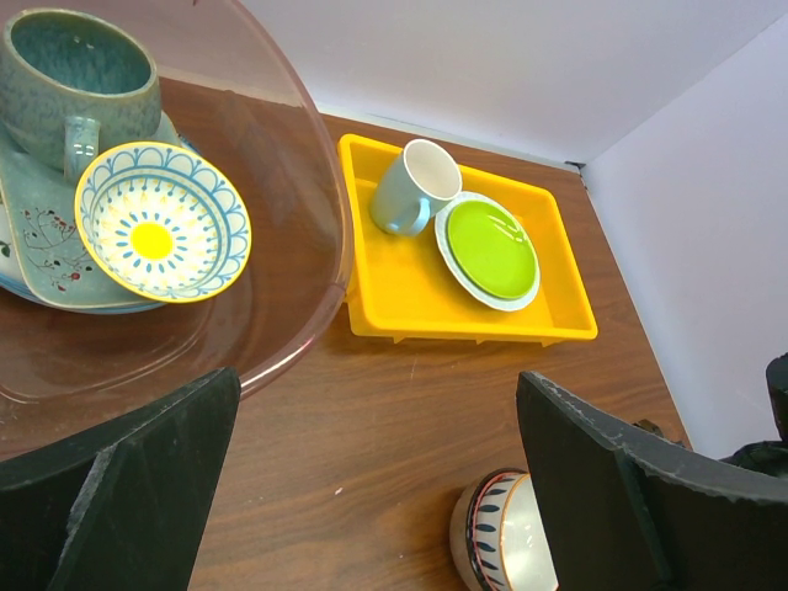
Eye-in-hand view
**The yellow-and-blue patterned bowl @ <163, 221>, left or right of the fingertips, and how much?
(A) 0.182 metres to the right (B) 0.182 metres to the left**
B

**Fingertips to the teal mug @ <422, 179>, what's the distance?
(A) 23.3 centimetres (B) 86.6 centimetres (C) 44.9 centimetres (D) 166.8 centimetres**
C

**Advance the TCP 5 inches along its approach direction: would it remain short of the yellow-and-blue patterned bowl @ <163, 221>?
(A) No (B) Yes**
B

